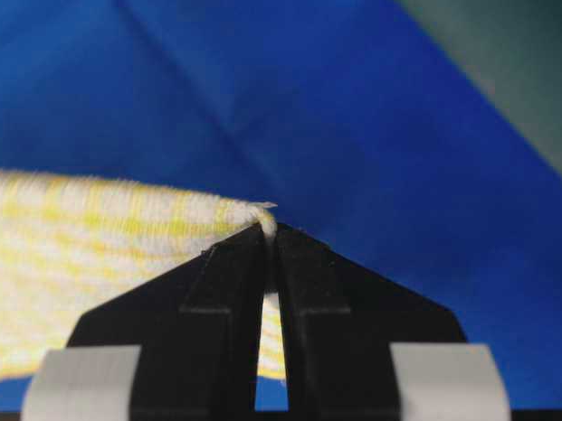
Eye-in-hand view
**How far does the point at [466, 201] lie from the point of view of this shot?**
30.4 cm.

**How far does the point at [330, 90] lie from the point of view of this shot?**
33.6 cm.

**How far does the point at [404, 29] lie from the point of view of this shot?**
34.5 cm.

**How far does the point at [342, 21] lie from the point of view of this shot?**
35.2 cm.

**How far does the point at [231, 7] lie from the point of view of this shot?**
36.5 cm.

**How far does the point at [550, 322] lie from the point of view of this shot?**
27.7 cm.

